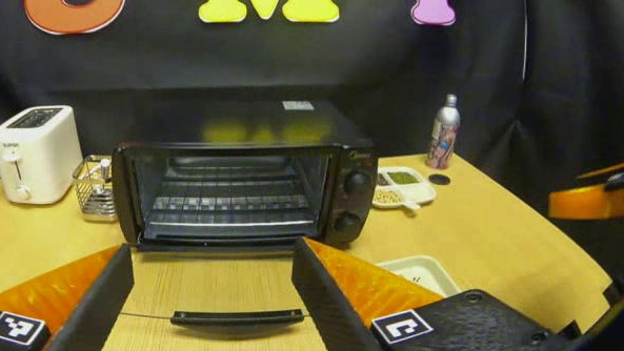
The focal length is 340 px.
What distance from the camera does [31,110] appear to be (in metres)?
0.507

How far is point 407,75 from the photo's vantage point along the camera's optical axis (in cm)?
81.9

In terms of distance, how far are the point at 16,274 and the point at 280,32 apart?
2.388 feet

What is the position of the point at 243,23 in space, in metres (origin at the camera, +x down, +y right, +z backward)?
(-0.373, -0.137, -0.649)

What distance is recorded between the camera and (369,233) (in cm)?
52.4

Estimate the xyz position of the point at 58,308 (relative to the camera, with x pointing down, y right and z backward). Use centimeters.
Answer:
(5.5, -7.4, -7.8)

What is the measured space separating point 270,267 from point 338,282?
0.339 metres

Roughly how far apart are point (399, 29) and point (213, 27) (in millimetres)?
461

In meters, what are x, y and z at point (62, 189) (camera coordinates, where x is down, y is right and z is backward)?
(0.052, -0.443, -0.492)

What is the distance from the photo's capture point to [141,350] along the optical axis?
0.931ft

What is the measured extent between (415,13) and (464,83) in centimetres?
27.9

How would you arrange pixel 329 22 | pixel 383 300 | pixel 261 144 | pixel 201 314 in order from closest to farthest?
pixel 383 300 → pixel 201 314 → pixel 261 144 → pixel 329 22

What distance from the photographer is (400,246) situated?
498 mm

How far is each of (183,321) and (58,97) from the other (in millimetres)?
650

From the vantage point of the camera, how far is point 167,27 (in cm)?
60.5

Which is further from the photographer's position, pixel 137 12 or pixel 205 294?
pixel 137 12

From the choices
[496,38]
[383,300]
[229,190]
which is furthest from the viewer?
[496,38]

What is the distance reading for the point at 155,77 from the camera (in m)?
0.643

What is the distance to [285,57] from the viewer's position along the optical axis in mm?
708

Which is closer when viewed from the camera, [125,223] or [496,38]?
[125,223]

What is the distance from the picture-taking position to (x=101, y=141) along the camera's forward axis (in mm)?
670

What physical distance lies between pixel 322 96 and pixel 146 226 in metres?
0.524
